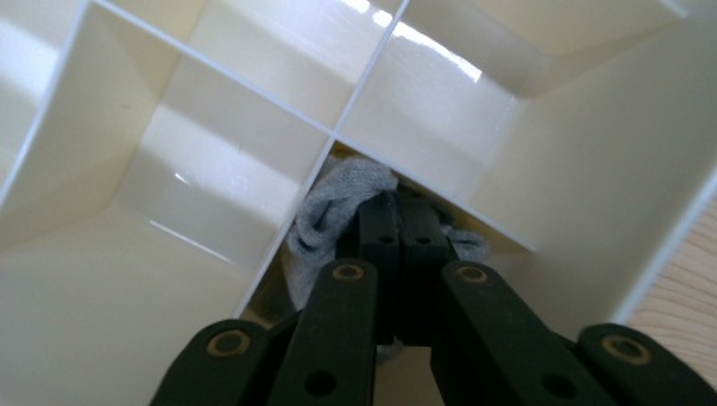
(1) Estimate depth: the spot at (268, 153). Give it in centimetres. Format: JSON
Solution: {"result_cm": 13}
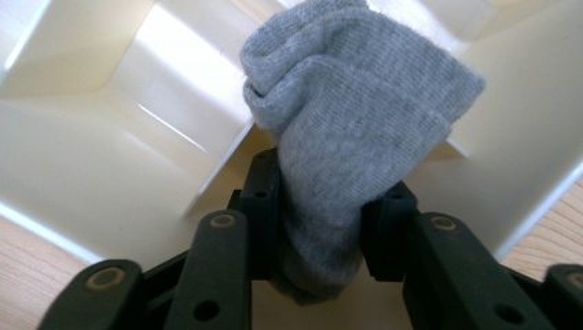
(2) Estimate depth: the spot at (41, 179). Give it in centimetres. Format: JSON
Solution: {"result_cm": 7}
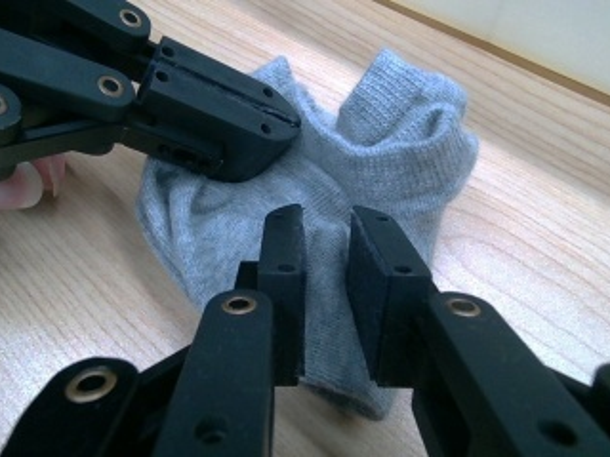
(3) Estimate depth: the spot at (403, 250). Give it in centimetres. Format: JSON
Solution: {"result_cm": 7}
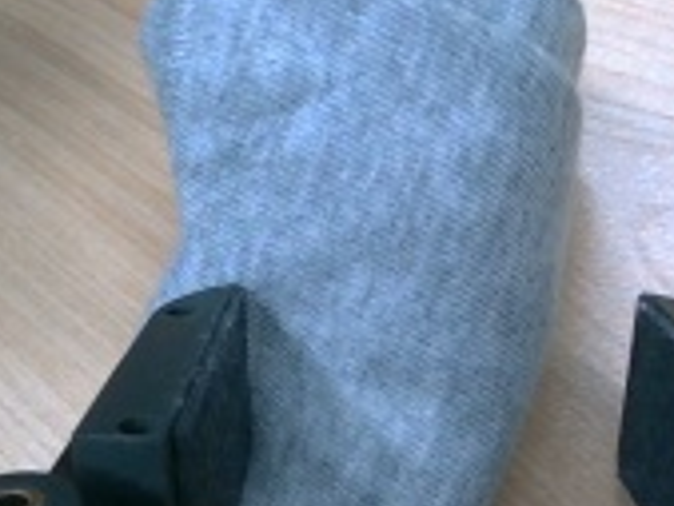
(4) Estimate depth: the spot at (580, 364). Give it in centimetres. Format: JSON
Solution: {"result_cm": 11}
